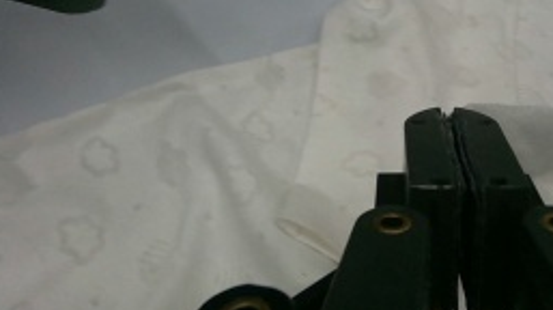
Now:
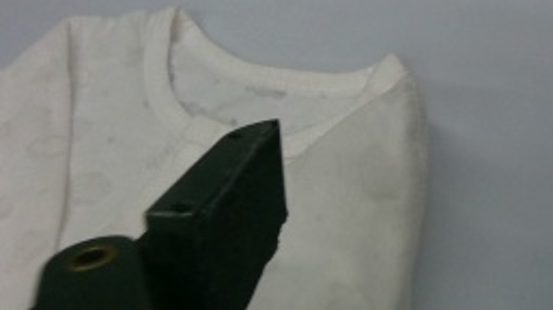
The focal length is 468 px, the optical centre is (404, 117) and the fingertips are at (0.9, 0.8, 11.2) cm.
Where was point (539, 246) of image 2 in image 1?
out of view
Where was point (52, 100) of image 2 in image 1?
[507, 18]
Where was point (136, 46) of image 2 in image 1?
out of view
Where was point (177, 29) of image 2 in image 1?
out of view
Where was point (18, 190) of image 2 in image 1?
[485, 73]
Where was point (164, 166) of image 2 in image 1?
out of view
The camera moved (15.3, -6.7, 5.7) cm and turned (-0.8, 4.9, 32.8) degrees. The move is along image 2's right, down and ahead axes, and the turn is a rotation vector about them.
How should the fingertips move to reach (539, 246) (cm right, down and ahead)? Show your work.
Match in image 1: out of view, so can't triangulate
Depth by eye ≈ 14.2 cm
Right of the camera = (x - centre x) · depth / focal length = (539 - 404) · 14.2 / 468 = 4.1 cm
Down from the camera = (y - centre y) · depth / focal length = (246 - 117) · 14.2 / 468 = 3.9 cm
Offset = (right, down, depth) - fingertips = (4.1, 3.9, 14.2) - (0.9, 0.8, 11.2) = (3.2, 3.1, 3.0) cm
Between the fingers? no
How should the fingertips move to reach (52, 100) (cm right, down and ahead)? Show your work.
Match in image 1: (507, 18)
Lens distortion: small
Corrected for the turn = (507, 18) rotated by (0.8, -4.9, -32.8) degrees = (397, -16)
Disparity in x = 397 - 52 = 345 px
Pixels from centre = 397 - 404 = -7 px
Depth = (focal length · move right - pixels from centre · move ahead) / disparity = (468 · 15.3 - (-7) · 5.7) / 345 = (7160.4 - (-39.9)) / 345 = 7200.3 / 345 = 20.9 cm
Right of the camera ≈ -15.9 cm
Down from the camera ≈ -0.8 cm
Offset = (right, down, depth) - fingertips = (-15.9, -0.8, 20.9) - (0.9, 0.8, 11.2) = (-16.8, -1.6, 9.7) cm
Between the fingers? no
